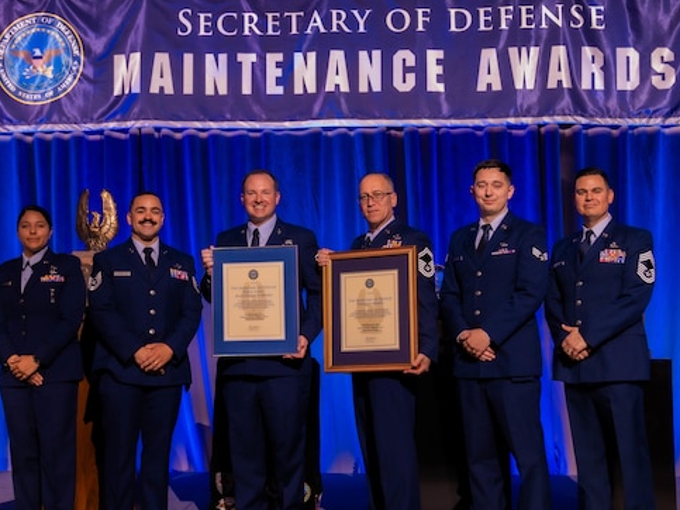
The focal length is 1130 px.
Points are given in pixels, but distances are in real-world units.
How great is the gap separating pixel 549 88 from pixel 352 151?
1301 mm

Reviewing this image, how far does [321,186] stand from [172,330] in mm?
2891

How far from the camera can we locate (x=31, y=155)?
24.2 feet

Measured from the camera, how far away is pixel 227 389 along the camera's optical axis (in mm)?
4613

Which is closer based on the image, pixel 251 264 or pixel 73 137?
pixel 251 264

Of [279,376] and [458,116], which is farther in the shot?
[458,116]

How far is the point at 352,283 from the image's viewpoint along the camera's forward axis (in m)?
4.51

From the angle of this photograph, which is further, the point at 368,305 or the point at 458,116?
the point at 458,116

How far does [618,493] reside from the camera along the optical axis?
4.69 meters

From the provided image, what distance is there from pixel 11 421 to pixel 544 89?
4.10 metres

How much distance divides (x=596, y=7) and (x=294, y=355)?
3.82 metres

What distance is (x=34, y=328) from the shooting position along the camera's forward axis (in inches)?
179

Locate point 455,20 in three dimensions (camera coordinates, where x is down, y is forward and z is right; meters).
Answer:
(-1.49, 7.23, 0.73)

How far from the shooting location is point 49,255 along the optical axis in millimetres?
4682

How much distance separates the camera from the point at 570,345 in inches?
175

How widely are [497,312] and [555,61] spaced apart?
3.16 meters

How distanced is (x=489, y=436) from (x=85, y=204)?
2298mm

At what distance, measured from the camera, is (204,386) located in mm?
7217

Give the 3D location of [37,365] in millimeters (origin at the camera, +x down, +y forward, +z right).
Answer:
(441, 4463, -1205)

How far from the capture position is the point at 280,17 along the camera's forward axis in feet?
23.8

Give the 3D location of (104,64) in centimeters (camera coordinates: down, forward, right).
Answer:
(-124, 724, -152)
